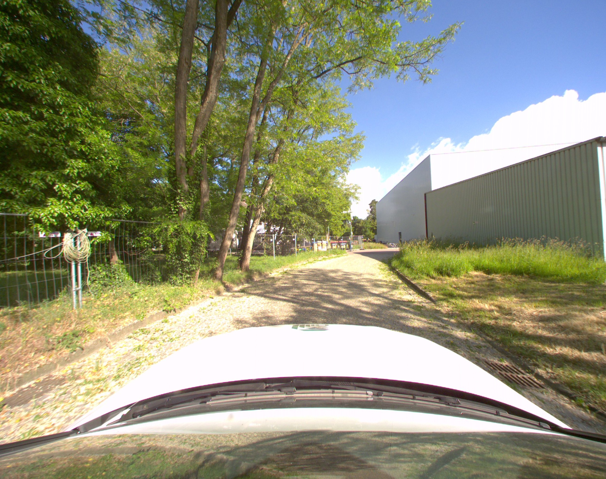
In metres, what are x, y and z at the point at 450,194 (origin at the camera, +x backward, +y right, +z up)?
(-17.07, 10.80, 3.20)

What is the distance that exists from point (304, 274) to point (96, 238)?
740 centimetres

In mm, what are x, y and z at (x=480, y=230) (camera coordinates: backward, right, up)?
(-13835, 10549, 444)

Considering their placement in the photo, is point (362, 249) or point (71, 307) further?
point (362, 249)

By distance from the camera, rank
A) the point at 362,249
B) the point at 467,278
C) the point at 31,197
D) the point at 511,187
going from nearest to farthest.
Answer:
the point at 31,197
the point at 467,278
the point at 511,187
the point at 362,249

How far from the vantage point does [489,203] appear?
12834 millimetres

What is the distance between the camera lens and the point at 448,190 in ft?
57.1

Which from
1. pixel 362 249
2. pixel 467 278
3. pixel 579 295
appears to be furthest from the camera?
pixel 362 249

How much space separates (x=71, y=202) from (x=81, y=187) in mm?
288

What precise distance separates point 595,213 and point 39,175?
14.6 meters

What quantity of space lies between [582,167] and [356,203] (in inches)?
540

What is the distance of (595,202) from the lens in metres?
7.69

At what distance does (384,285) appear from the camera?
298 inches

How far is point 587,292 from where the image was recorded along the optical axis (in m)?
4.85

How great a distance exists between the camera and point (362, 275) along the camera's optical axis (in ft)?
31.4

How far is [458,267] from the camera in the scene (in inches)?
309

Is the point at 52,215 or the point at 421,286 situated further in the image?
the point at 421,286

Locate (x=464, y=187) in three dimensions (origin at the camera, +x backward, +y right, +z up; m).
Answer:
(-15.27, 10.57, 3.33)

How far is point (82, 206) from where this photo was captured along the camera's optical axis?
4069 millimetres

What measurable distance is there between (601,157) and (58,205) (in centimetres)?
1467

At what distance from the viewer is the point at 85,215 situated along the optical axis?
409 cm

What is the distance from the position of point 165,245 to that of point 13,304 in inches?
147

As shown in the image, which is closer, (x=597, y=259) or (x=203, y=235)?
(x=203, y=235)
